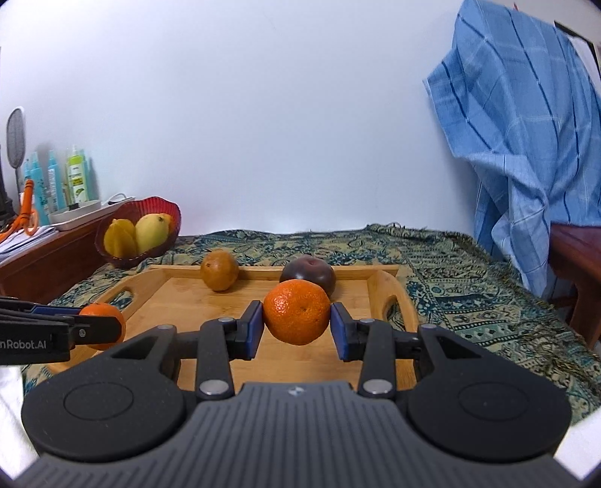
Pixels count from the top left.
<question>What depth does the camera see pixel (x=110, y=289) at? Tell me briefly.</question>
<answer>31.2 cm, roughly.</answer>
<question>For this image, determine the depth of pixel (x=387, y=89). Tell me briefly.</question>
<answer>60.9 cm from the camera.</answer>
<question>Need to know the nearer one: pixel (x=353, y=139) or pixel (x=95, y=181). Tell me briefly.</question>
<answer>pixel (x=353, y=139)</answer>
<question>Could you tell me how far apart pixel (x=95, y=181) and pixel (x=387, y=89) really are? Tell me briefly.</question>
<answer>Close to 96.5 cm.</answer>
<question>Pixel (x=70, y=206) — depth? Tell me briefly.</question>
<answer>Maybe 56.3 cm.</answer>
